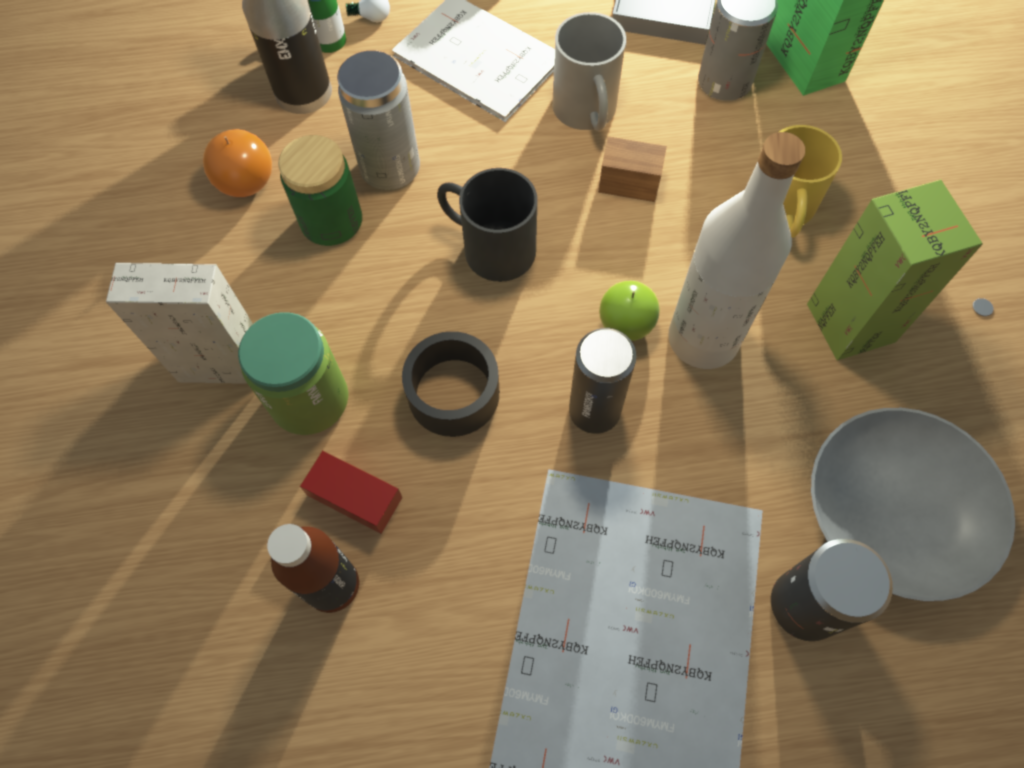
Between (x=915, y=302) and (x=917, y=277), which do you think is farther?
(x=915, y=302)

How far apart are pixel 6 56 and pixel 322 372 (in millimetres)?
681

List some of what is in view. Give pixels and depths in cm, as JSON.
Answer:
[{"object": "bulb", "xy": [369, 9], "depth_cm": 105.9}, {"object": "box", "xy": [892, 268], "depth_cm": 74.0}]

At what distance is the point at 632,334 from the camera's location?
2.821 feet

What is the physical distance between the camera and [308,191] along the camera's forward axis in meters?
0.856

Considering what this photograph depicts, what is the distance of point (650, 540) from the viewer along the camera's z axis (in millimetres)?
808

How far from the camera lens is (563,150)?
0.998m

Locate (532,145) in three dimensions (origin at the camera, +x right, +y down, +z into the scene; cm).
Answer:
(2.4, -28.1, 100.2)

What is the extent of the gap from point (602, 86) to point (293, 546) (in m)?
0.588

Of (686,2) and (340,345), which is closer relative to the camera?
(340,345)

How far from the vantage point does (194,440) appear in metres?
0.856

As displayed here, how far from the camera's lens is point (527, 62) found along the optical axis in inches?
40.93

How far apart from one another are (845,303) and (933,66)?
42.2 cm

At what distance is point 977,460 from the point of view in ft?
2.642

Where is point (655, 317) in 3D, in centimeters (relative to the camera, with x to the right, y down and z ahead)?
(14.5, -6.7, 86.0)

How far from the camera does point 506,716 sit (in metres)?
0.746

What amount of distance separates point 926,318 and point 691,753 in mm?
511

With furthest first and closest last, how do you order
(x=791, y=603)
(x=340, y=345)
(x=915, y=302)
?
(x=340, y=345) > (x=915, y=302) > (x=791, y=603)
